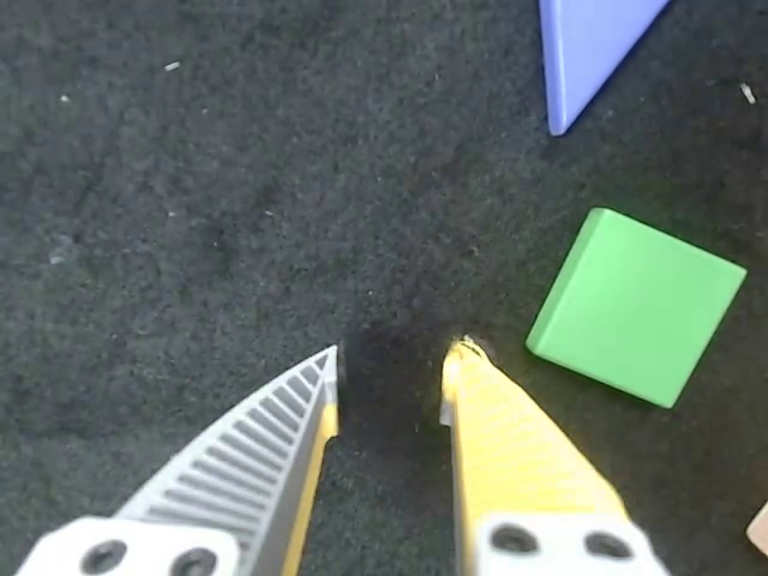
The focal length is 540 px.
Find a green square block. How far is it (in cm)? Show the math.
Pixel: (639, 300)
Opposite edges: (559, 273), (707, 343)
Span in pixels = √((707 − 559)² + (343 − 273)²) = 164 px
True span ≈ 3.9 cm
Distance from the camera = focal length × true span / span in pixels = 540 × 3.9 / 164 = 12.8 cm
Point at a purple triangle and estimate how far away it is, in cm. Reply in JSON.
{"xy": [588, 35], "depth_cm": 12.4}
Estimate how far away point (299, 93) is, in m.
0.132
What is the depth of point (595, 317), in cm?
13.3
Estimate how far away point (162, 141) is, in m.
0.137
